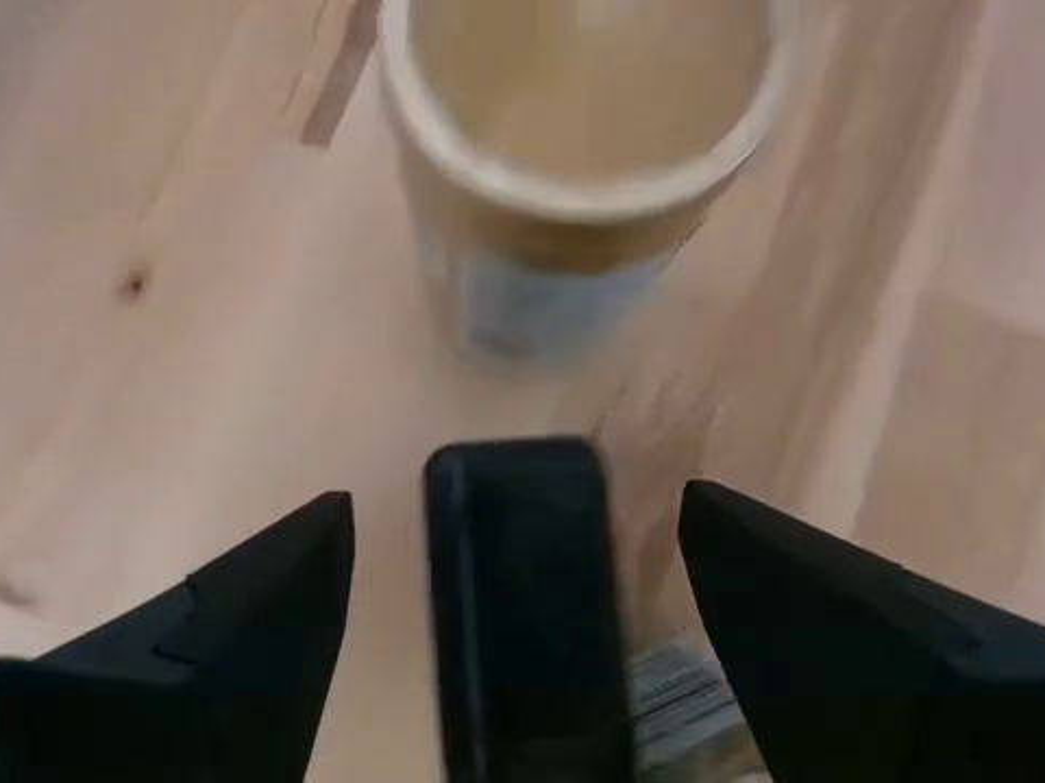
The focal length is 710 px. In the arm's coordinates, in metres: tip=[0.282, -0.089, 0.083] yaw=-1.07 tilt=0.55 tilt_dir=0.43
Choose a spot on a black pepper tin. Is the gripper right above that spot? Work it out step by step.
Black pepper tin: at (519, 599)
Where the gripper would land: (508, 521)
Offset right in the image ~ 0.001 m
Offset up in the image ~ -0.012 m
Image right, in the arm's axes = (cos(yaw), sin(yaw)) = (cos(-1.07), sin(-1.07)) = (0.480, -0.877)
Image up, in the arm's axes = (-sin(yaw), cos(yaw)) = (0.877, 0.480)
Move = offset right * image right + offset up * image up = 0.001 * (0.480, -0.877) + (-0.012) * (0.877, 0.480) = (-0.010, -0.007) m
Goal = tip + move = (0.282, -0.089) + (-0.010, -0.007) = (0.272, -0.096) m
Length of the move = sqrt((-0.010)**2 + (-0.007)**2) = 0.012 m
Lined up (within 0.02 m)? 0.012 < 0.02, so yes
